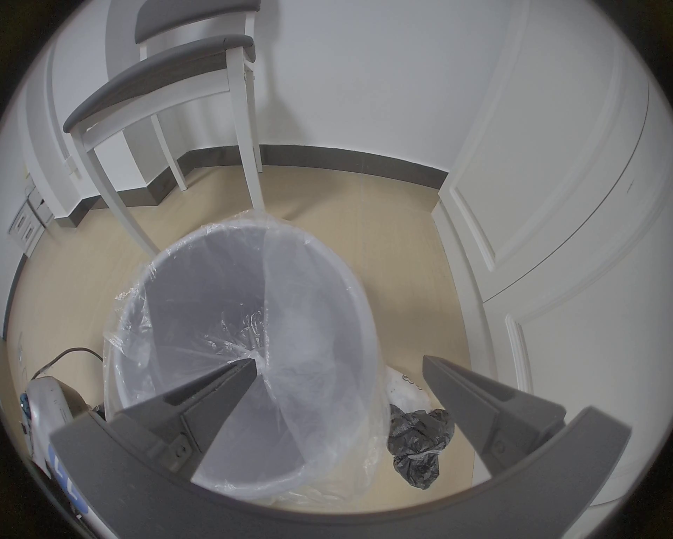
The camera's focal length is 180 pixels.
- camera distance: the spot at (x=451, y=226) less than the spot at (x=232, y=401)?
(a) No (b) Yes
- a
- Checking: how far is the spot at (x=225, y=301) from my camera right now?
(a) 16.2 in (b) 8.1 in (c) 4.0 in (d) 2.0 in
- b
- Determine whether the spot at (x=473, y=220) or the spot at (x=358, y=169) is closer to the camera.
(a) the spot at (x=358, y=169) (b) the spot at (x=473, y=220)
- b
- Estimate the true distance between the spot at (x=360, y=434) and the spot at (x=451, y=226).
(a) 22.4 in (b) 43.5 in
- a
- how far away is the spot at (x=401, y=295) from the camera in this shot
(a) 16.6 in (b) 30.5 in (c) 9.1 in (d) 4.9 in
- a
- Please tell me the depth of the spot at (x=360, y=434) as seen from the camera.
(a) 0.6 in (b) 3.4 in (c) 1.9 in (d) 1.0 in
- b
